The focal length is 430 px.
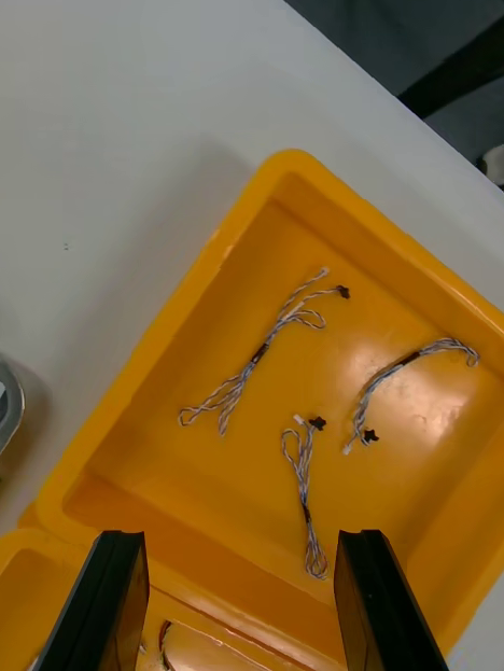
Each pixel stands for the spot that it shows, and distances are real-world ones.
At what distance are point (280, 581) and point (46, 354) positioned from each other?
0.28m

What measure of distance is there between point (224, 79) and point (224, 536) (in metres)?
0.38

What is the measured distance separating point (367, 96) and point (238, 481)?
1.127ft

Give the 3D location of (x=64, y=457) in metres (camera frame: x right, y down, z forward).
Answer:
(-0.123, 0.080, 0.274)

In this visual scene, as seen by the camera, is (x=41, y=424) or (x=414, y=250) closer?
(x=414, y=250)

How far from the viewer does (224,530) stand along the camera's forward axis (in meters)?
0.37

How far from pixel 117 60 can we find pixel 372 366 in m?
0.32

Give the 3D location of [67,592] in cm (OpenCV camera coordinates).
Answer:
(-15.4, 21.4, 34.6)

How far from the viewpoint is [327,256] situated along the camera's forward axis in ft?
1.17

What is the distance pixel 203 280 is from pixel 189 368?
0.309ft

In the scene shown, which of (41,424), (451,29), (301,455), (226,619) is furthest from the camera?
(451,29)

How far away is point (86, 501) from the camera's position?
11.98 inches

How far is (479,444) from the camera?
15.87 inches

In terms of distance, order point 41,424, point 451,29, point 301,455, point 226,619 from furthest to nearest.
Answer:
1. point 451,29
2. point 301,455
3. point 41,424
4. point 226,619

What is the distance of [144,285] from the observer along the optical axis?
0.34 m

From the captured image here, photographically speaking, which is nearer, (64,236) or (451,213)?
(64,236)

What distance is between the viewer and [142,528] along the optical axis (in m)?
0.32

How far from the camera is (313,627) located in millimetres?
347

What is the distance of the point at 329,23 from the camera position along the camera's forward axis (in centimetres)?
104.5

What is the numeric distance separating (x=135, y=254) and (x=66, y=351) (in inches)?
3.69

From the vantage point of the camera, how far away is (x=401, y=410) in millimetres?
385

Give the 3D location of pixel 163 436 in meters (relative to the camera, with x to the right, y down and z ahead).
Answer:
(-0.073, 0.084, 0.349)

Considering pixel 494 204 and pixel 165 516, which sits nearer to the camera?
pixel 165 516
